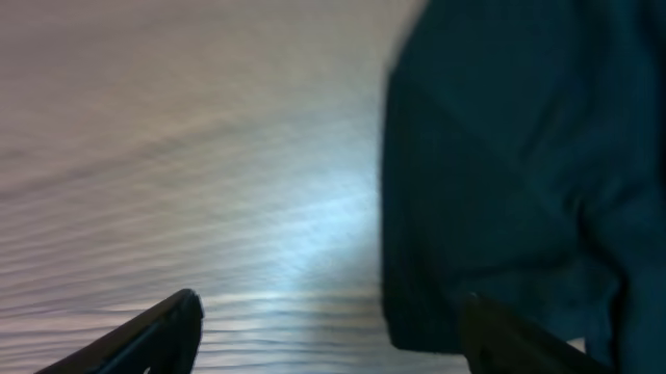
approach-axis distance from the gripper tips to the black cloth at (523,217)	114 mm.
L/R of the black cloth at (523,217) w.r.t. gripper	Right.
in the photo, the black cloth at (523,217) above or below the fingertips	Above.
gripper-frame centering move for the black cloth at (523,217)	Right by 122 mm, then down by 35 mm.
